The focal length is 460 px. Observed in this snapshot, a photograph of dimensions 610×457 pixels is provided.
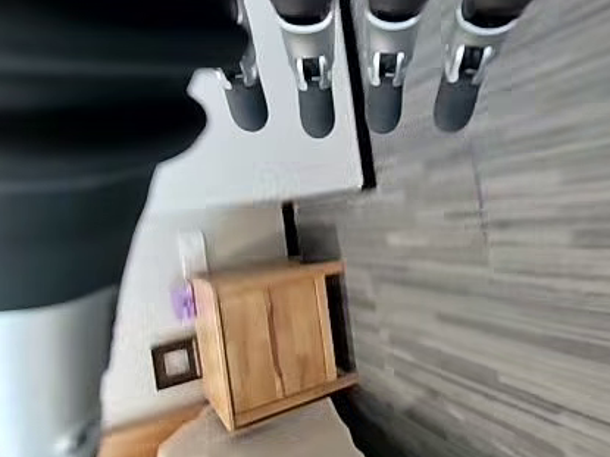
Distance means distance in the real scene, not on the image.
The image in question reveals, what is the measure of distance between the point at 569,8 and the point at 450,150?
31.2 cm

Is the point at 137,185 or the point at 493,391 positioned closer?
the point at 137,185

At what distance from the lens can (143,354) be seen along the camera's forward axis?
4.453 feet

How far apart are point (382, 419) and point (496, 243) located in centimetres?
64.3

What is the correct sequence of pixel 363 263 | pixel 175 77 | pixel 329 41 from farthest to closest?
pixel 363 263, pixel 329 41, pixel 175 77

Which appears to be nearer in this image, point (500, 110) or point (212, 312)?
point (500, 110)

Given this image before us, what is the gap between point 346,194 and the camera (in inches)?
48.38

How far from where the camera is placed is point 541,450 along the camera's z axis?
2.679 feet

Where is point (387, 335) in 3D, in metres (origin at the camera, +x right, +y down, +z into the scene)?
(0.206, 0.266, 1.158)

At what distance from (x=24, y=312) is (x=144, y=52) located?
0.057m

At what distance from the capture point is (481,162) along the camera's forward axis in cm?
82.1

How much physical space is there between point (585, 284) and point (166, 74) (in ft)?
2.533

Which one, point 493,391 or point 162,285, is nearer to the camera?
point 493,391

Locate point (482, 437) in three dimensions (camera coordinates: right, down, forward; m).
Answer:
(0.355, 0.415, 0.933)

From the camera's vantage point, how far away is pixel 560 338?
74.4cm

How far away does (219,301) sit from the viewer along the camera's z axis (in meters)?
1.158

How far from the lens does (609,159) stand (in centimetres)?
62.4

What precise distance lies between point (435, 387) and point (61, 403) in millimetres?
1033

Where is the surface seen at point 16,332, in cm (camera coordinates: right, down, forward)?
(-5.3, 1.9, 9.0)

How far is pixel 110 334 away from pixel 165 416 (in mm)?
1413

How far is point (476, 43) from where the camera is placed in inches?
4.73

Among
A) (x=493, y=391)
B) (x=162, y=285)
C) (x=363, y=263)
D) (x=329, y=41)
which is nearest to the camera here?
(x=329, y=41)

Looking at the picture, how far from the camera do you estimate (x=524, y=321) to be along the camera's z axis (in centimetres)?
80.2
